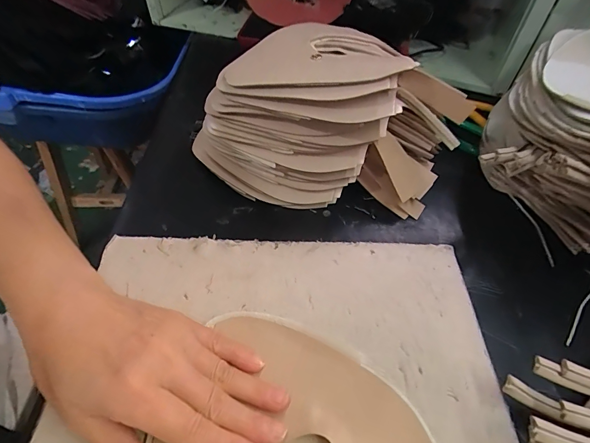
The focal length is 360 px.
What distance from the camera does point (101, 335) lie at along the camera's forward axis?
0.201 meters

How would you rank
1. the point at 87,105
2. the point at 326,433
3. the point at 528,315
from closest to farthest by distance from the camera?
the point at 326,433 < the point at 528,315 < the point at 87,105

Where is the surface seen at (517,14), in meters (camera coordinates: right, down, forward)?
(0.368, -0.342, 0.592)

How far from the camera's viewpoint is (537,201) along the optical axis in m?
0.354

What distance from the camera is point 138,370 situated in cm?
19.2

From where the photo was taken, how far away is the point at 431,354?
0.254 metres

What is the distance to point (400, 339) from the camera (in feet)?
0.856

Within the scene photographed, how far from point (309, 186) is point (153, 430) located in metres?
0.236

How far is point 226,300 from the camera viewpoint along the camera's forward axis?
275 mm

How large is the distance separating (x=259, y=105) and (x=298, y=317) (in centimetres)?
18.2

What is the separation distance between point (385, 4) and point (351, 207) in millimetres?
439

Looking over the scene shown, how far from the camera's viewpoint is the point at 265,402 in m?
0.217

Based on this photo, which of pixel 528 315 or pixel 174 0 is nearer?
pixel 528 315

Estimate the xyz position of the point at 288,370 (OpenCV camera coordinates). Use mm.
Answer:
(-4, 98, 237)

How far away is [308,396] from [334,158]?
0.200 m

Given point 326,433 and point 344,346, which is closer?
point 326,433

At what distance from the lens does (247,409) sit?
21.5 cm

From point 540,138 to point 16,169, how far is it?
440 mm

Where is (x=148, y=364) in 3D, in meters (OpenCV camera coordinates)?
(-0.080, 0.078, 0.196)

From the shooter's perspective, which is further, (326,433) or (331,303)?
(331,303)

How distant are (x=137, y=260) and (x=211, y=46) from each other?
436 millimetres

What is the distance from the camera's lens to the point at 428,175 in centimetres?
37.0

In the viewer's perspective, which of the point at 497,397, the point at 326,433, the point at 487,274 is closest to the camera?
the point at 326,433
